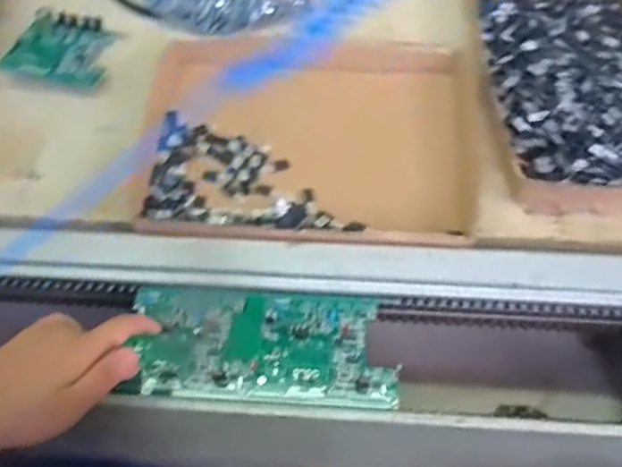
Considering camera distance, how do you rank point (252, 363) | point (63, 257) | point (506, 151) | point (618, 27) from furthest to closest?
1. point (618, 27)
2. point (506, 151)
3. point (63, 257)
4. point (252, 363)

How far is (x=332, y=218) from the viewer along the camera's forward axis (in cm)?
58.6

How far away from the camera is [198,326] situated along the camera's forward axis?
1.697ft

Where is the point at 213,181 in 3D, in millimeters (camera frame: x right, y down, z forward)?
(-96, -52, 614)

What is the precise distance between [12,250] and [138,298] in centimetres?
13.2

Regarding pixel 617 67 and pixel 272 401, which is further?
pixel 617 67

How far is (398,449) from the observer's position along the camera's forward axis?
453 mm

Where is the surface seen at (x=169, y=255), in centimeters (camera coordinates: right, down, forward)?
(-12.6, 2.0, 55.5)

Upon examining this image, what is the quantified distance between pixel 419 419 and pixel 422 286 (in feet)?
0.388

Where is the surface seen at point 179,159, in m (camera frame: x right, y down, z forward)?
(-0.132, -0.074, 0.626)

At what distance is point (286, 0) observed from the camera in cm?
74.3

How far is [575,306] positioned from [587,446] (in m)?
0.125

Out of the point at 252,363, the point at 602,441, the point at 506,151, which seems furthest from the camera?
the point at 506,151

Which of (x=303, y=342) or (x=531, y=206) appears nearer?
(x=303, y=342)

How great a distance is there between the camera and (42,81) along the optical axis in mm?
689

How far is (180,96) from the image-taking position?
2.180 ft

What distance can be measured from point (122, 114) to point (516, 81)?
1.371 ft

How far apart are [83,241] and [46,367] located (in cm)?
19.3

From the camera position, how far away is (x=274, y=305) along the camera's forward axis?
526 millimetres

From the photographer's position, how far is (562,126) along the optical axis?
61.7 centimetres

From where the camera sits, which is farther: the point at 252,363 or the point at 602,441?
the point at 252,363

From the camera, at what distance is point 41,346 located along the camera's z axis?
0.410 m

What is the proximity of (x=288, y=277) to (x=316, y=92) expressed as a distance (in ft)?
0.718
